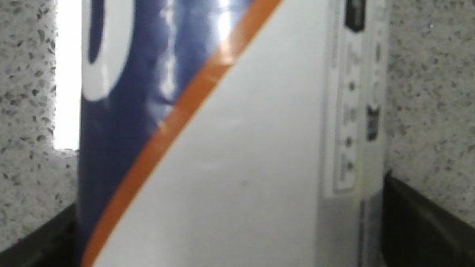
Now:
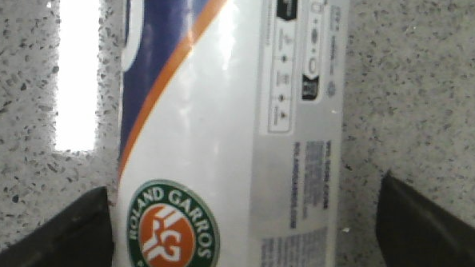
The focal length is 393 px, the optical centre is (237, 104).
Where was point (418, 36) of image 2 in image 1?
[436, 36]
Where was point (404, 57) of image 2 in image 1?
[418, 63]
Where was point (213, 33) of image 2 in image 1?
moved
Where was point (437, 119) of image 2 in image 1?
[459, 139]
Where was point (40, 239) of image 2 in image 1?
on the gripper
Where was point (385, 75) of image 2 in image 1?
[396, 85]
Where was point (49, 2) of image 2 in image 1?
out of view
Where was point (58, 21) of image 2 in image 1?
out of view
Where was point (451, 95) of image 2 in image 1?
out of view
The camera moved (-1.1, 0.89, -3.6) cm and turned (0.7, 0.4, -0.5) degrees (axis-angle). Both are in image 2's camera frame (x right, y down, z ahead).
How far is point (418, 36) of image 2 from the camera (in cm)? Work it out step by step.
In image 1: (436, 36)
Lens distortion: small
Corrected for the turn = (436, 36) rotated by (-0.7, -0.4, 0.5) degrees = (433, 43)
Shift in x = 433 − 418 = 15 px
Pixels from centre = 433 − 237 = 196 px
Depth = (focal length × move right − pixels from centre × move ahead) ÷ shift = (393 × (-1.1) − 196 × (-3.6)) ÷ 15 = (-432.3 − (-705.6)) ÷ 15 = 273.3 ÷ 15 = 18.2 cm
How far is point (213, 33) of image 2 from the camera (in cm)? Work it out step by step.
In image 1: it moved, so can't triangulate
Depth ≈ 7.8 cm
